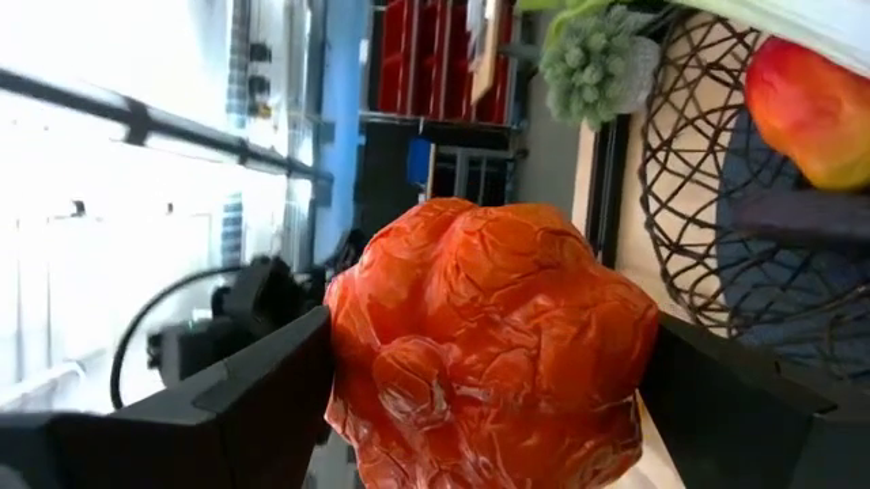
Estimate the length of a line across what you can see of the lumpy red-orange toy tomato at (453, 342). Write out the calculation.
Real size ≈ 6.5 cm
Edge pixels: (333, 342), (654, 342)
Apparent size = 654 − 333 = 321 px
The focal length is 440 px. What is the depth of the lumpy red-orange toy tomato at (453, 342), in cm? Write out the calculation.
Distance from the camera = focal length × real size / apparent size = 440 × 6.5 / 321 = 8.9 cm
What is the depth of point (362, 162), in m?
4.536
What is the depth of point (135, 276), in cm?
310.0
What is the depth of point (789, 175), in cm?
32.1
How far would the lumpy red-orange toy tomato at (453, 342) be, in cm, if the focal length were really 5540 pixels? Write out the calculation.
Distance from the camera = focal length × real size / apparent size = 5540 × 6.5 / 321 = 112.2 cm
